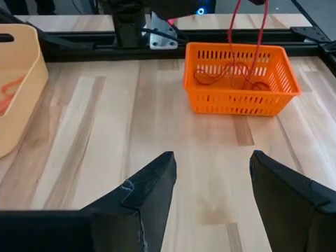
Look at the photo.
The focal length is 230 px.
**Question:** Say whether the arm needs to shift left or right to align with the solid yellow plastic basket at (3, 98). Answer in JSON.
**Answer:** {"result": "left"}

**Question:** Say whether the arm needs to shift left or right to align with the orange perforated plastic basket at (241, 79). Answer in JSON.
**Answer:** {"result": "right"}

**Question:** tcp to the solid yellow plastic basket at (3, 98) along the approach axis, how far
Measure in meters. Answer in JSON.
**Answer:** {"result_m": 0.23}

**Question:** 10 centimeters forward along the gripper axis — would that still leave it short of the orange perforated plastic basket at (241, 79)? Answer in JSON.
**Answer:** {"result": true}

